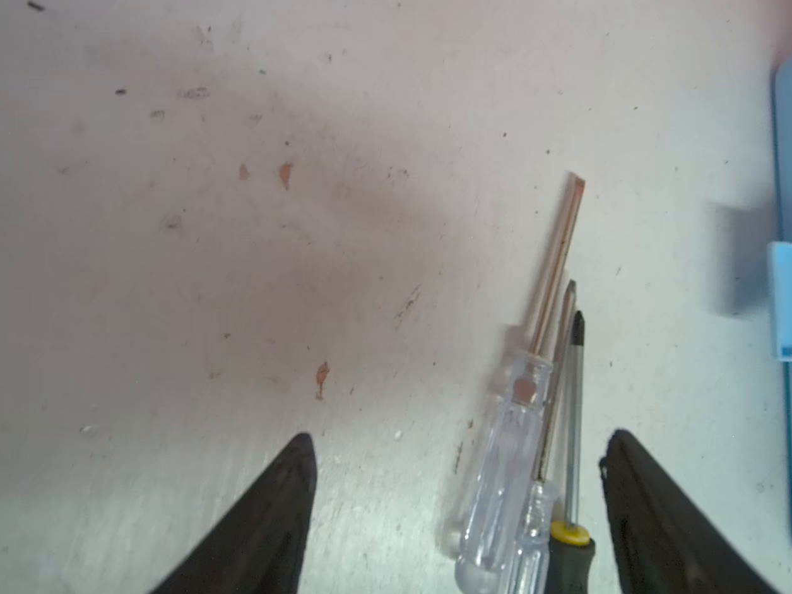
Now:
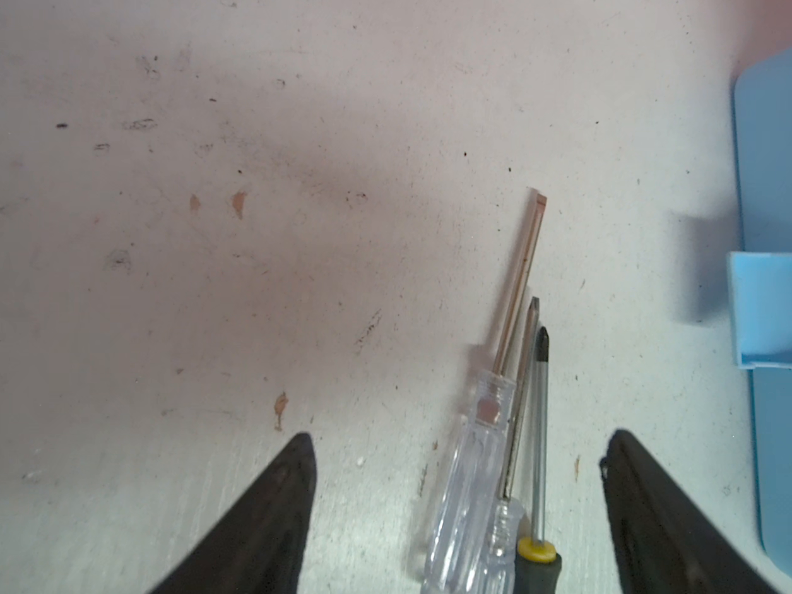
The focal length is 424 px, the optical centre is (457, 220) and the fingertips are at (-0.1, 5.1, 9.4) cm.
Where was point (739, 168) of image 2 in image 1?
[779, 159]
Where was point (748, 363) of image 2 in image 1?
[787, 355]
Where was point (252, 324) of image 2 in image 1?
[296, 294]
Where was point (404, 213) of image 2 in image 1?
[444, 190]
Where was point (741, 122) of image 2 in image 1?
[781, 112]
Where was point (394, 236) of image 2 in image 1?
[434, 213]
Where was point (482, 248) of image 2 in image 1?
[519, 229]
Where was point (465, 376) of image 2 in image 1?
[501, 356]
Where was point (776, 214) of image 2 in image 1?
out of view
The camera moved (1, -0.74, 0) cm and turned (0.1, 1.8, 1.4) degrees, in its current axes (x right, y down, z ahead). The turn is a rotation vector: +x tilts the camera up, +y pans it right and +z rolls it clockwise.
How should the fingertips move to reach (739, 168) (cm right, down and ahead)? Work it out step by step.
In image 1: (779, 159)
Lens distortion: small
Without the rotation = (779, 159) rotated by (-0.1, -1.8, -1.4) degrees = (757, 154)
Disparity in x = 757 - 739 = 18 px
Pixels from centre = 757 - 457 = 300 px
Depth = (focal length * move right - pixels from centre * move ahead) / disparity = (424 * 1 - 300 * 0) / 18 = (424 - 0) / 18 = 424 / 18 = 23.6 cm
Right of the camera ~ 15.7 cm
Down from the camera ~ -2.7 cm
Offset = (right, down, depth) - fingertips = (15.7, -2.7, 23.6) - (-0.1, 5.1, 9.4) = (15.8, -7.8, 14.2) cm
Between the fingers? no
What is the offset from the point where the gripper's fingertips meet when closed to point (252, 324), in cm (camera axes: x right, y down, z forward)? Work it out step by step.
In image 1: (296, 294)
Lens distortion: small
Without the rotation = (296, 294) rotated by (-0.1, -1.8, -1.4) degrees = (282, 300)
Disparity in x = 282 - 252 = 30 px
Pixels from centre = 282 - 457 = -175 px
Depth = (focal length * move right - pixels from centre * move ahead) / disparity = (424 * 1 - (-175) * 0) / 30 = (424 - 0) / 30 = 424 / 30 = 14.1 cm
Right of the camera ~ -6.9 cm
Down from the camera ~ 3.3 cm
Offset = (right, down, depth) - fingertips = (-6.9, 3.3, 14.1) - (-0.1, 5.1, 9.4) = (-6.8, -1.8, 4.7) cm
Between the fingers? no
